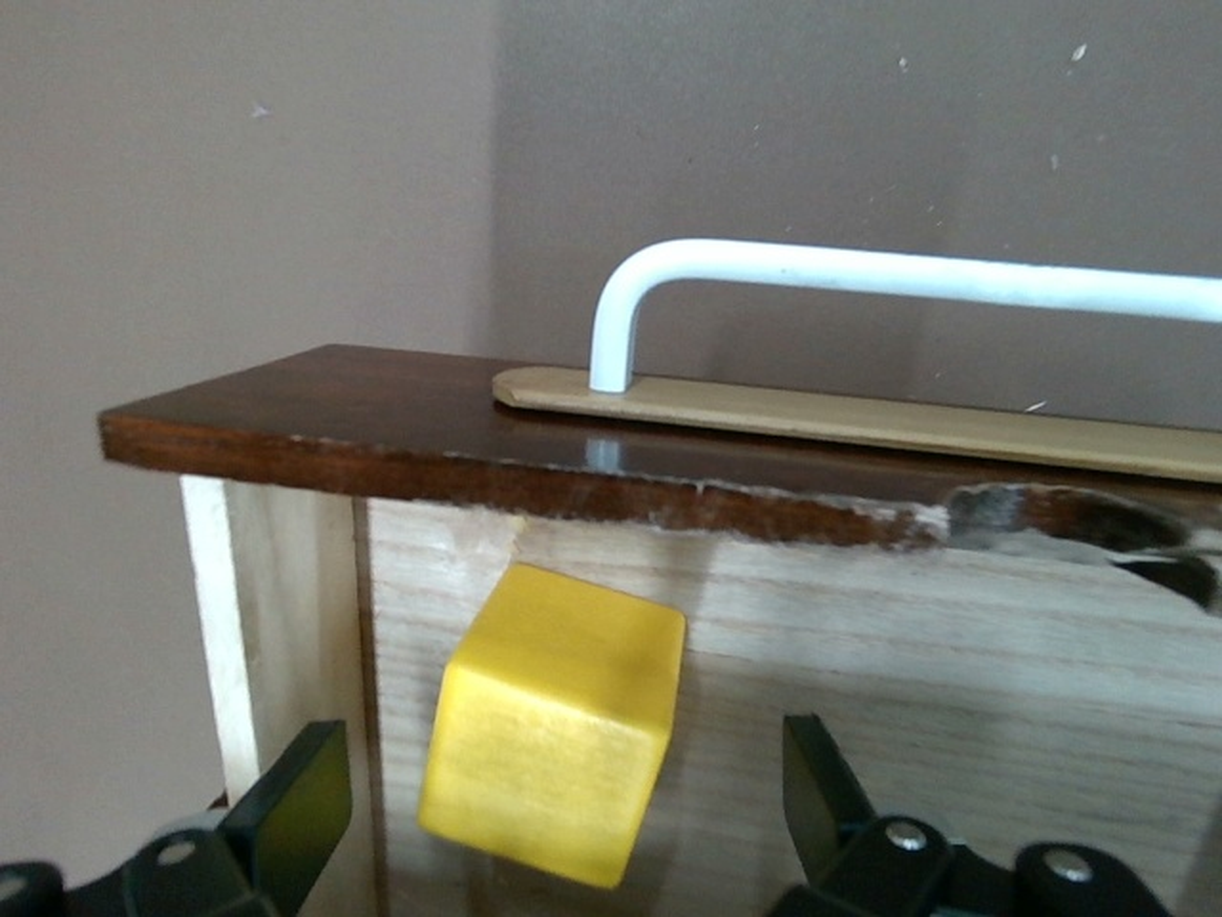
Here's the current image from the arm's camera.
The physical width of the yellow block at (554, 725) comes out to 0.048 m.
